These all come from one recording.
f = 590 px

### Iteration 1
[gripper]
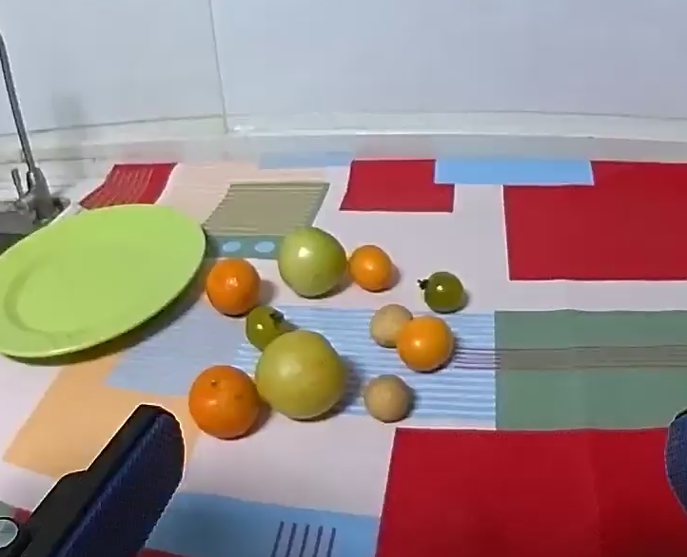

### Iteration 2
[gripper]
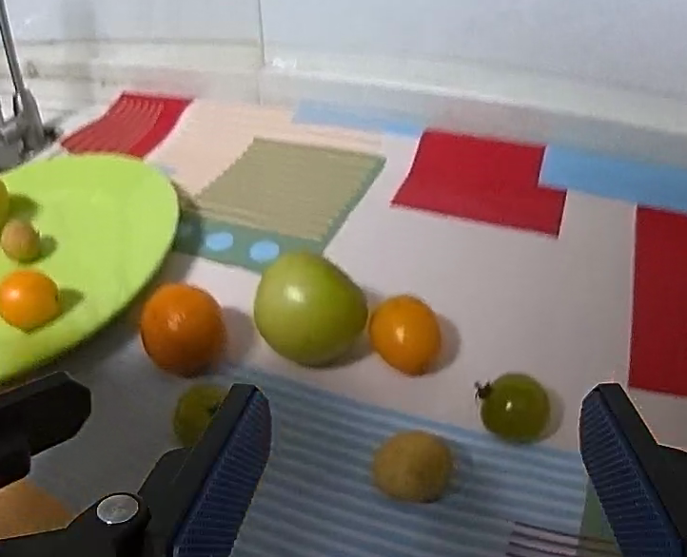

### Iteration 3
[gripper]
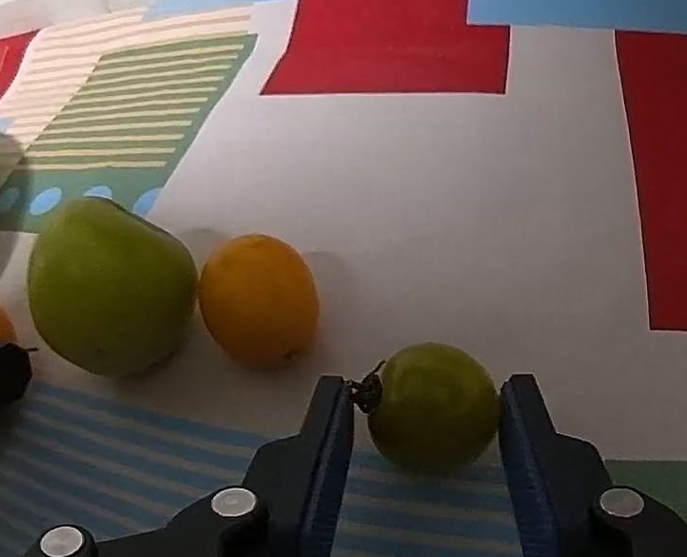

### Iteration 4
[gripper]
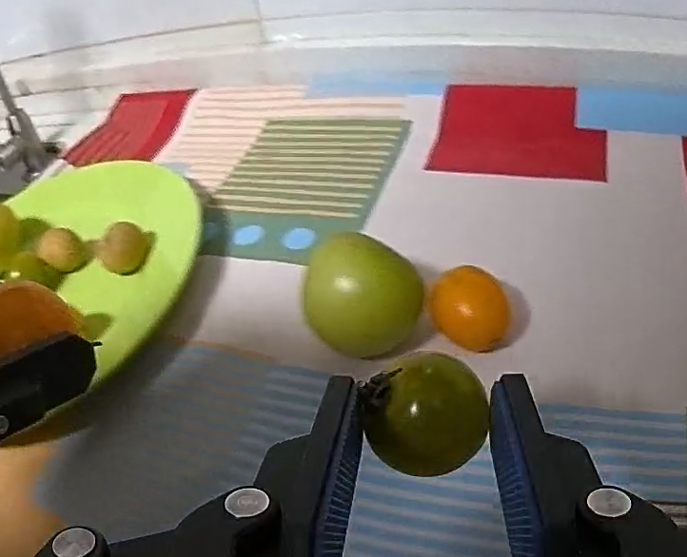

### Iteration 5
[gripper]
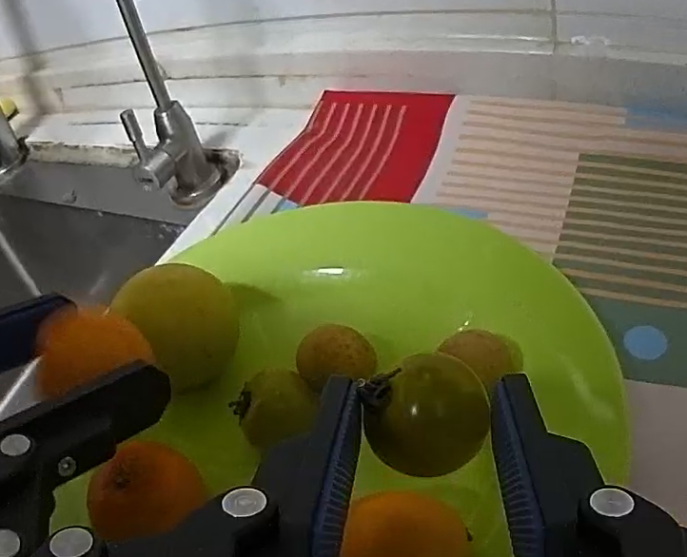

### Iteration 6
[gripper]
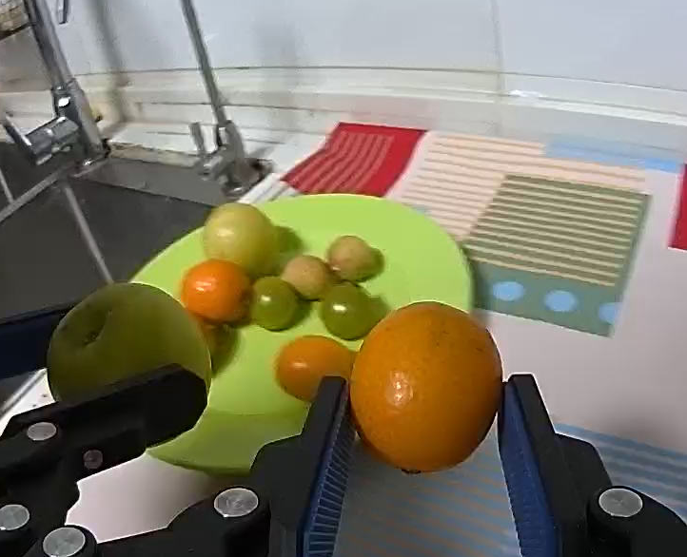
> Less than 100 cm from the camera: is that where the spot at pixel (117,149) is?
Yes
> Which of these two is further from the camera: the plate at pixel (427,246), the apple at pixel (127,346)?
plate
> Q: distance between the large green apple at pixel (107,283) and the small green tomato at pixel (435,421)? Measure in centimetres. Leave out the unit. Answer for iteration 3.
8.5
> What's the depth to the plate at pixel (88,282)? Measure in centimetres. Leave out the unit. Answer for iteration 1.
47.6
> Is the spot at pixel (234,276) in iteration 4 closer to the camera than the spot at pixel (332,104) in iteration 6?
Yes
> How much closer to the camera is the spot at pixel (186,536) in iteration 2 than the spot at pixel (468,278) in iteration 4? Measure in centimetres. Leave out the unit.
15.1
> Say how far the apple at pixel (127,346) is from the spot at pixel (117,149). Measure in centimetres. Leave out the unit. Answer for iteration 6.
59.5
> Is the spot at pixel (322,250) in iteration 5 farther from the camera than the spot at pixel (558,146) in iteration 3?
Yes
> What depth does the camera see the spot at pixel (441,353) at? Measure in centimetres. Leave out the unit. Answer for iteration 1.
35.0
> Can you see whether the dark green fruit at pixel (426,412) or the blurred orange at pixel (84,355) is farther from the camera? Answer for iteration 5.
blurred orange
